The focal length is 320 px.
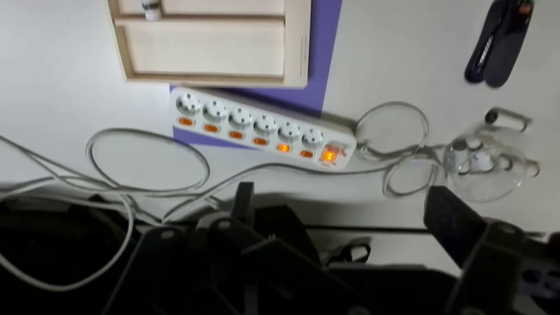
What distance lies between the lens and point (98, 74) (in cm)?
51.8

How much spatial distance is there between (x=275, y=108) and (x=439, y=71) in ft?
0.900

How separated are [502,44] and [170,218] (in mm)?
656

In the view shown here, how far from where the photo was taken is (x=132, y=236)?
69.3 cm

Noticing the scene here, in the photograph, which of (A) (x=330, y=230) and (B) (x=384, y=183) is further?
(A) (x=330, y=230)

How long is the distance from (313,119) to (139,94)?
29.4 cm

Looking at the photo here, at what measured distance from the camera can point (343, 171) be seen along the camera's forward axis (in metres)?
0.620

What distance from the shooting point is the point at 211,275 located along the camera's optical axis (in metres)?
0.115

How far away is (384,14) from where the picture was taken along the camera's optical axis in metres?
0.476

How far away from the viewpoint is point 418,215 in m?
0.684

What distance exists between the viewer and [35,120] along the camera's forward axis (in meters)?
0.561

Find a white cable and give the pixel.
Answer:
[280,165]

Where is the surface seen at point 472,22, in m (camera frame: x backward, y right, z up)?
(-0.483, 0.286, 0.206)

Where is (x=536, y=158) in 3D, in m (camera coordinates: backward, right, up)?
(-0.614, 0.486, 0.001)

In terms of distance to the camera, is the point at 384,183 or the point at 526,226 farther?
the point at 526,226

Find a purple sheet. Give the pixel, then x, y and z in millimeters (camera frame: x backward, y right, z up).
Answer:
(323, 52), at (-504, 66, 167)

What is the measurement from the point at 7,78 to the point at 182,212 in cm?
37.0

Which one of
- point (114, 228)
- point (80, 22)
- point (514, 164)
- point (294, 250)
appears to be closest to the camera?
point (294, 250)

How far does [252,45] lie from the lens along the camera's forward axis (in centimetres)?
49.6
